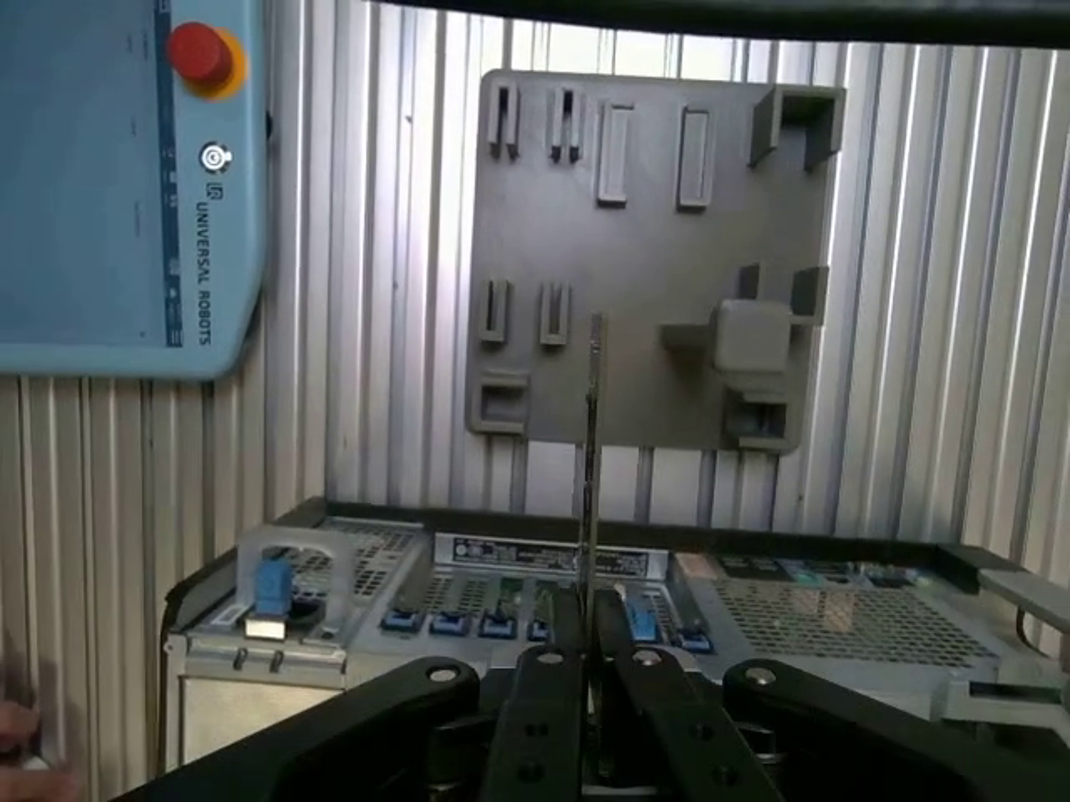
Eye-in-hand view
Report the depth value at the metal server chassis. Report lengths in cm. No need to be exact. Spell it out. Ten centimetres
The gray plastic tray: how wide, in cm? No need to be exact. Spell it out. Twenty centimetres
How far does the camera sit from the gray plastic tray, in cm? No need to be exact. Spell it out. Thirty-nine centimetres
